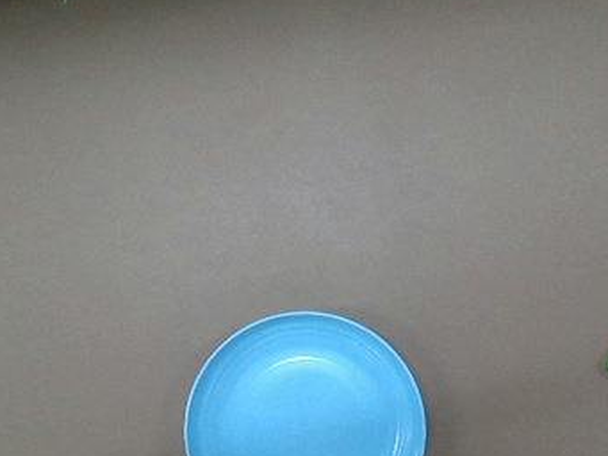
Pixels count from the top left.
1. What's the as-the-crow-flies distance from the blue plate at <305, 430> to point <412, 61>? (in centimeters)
It's about 32.5 centimeters.
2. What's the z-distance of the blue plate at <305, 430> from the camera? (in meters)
Approximately 0.567 meters.
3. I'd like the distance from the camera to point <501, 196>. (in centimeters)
The depth is 58.8 centimeters.
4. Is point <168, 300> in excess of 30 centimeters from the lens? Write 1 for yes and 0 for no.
1
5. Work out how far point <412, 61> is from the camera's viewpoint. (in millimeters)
Roughly 601 millimeters from the viewpoint.
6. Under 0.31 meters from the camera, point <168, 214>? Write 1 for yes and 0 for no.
0
